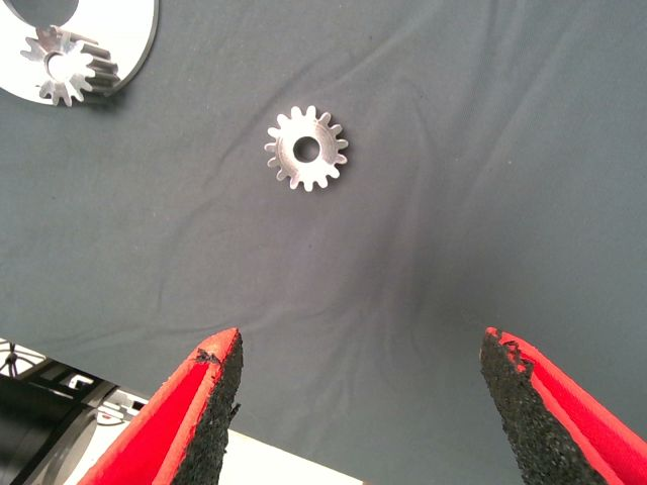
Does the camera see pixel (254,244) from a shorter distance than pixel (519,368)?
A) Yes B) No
B) No
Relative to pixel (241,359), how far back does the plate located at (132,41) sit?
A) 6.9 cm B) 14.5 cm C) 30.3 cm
B) 14.5 cm
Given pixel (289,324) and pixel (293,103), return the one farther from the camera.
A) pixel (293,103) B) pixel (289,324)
B) pixel (289,324)
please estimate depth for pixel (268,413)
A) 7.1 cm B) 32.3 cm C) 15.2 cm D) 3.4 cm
B) 32.3 cm
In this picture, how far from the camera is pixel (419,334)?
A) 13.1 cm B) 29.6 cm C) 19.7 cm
B) 29.6 cm
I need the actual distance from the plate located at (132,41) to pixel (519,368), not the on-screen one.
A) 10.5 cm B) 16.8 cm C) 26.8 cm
C) 26.8 cm
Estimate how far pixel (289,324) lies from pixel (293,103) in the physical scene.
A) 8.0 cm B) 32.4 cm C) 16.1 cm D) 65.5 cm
C) 16.1 cm
